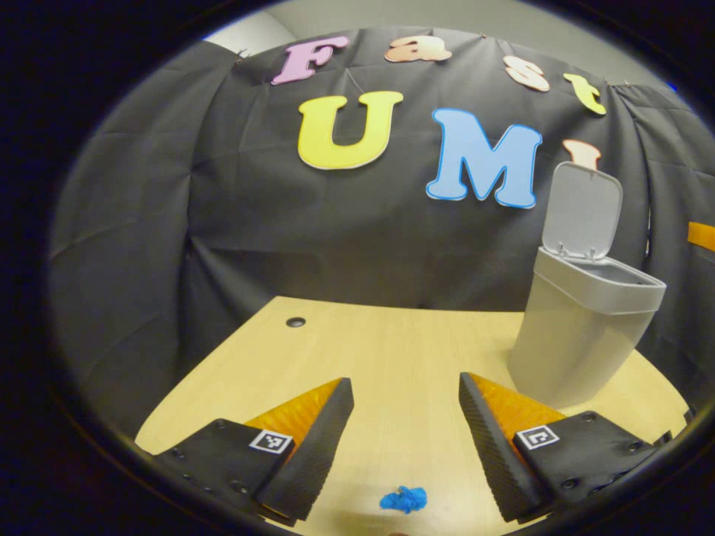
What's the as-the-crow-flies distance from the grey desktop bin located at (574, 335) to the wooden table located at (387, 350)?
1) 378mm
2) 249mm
1
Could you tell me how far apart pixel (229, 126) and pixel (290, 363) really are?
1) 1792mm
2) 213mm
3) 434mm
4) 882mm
4
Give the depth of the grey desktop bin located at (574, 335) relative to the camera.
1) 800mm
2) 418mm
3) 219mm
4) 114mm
3
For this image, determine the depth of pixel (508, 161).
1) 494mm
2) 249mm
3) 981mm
1
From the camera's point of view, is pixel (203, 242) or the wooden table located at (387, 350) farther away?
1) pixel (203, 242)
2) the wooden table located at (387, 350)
1
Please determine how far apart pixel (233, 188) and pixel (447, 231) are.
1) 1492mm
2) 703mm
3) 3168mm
2
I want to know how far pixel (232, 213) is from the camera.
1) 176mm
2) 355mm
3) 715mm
3
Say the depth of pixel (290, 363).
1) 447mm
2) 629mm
1
